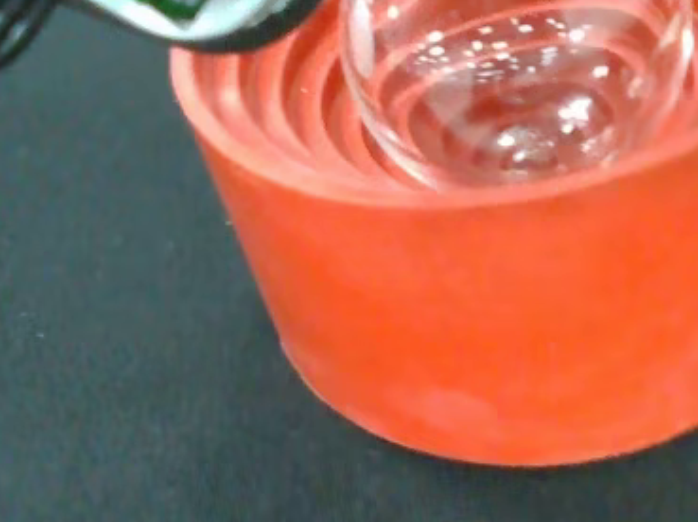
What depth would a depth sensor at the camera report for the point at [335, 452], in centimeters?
17.2 cm.

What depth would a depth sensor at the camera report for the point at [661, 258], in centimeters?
13.8 cm.

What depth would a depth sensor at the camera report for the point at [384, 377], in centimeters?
15.8 cm.

